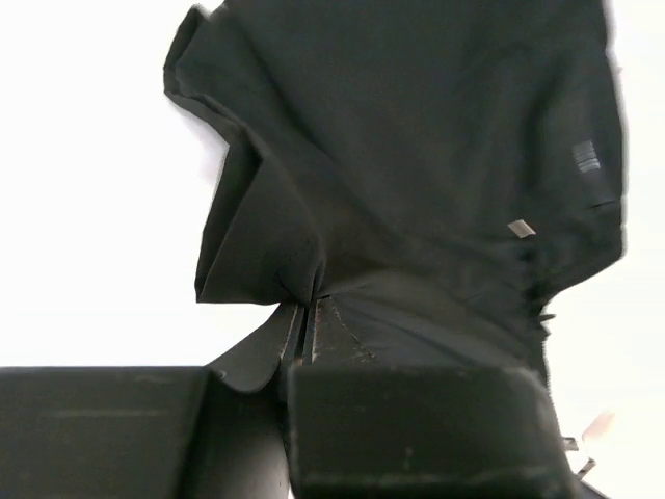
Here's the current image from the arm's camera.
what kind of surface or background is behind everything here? it's a plain, bright white surface.
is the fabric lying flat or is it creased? creased and bunched up
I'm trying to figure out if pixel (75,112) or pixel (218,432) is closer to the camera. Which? pixel (218,432)
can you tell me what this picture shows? a dark piece of fabric, maybe a garment, bunched up at the tips of a dark gripper against a bright white background.
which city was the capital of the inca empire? cusco, in what is now peru, was the inca capital.
